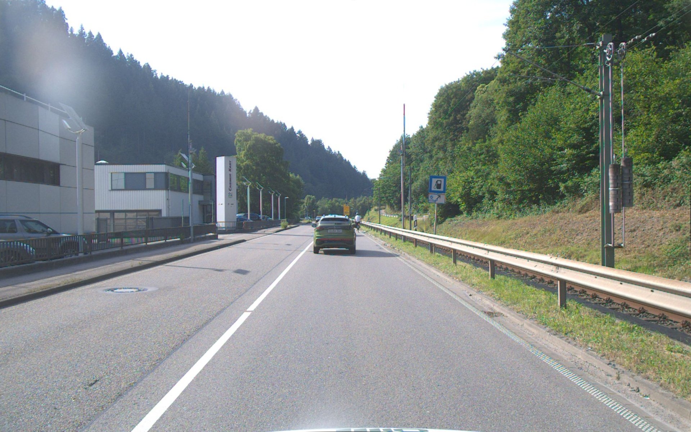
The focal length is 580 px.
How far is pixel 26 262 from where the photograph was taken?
14063 millimetres

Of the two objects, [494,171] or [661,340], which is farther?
[494,171]

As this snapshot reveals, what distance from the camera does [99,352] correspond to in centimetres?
634

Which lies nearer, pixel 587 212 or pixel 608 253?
pixel 608 253

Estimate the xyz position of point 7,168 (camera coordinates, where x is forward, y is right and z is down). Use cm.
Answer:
(2809, -1662, -202)

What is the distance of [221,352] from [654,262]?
1799 cm

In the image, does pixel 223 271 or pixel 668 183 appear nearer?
pixel 223 271

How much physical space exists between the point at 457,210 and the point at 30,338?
212 feet

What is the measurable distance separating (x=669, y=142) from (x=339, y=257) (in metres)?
18.7

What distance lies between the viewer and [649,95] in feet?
89.0

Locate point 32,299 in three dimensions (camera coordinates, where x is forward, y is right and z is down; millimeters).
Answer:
(10300, -5640, 1465)

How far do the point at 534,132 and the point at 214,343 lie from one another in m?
35.7

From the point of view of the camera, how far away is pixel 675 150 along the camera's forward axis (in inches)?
1118

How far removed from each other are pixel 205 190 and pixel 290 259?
56.6 metres

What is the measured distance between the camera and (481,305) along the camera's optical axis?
10.3m

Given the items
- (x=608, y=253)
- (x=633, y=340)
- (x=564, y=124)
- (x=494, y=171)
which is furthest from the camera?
(x=494, y=171)

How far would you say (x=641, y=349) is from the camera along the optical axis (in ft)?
20.2

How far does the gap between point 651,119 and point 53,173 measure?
31.9 meters

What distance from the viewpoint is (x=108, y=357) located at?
6.26 metres

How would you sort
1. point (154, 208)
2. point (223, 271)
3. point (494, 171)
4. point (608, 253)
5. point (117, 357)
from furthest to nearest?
point (154, 208), point (494, 171), point (608, 253), point (223, 271), point (117, 357)

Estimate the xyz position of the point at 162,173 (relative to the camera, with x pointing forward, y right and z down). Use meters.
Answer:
(54.23, -17.64, -3.45)

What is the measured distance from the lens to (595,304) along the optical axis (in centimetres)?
933

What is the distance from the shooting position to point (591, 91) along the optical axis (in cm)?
2039
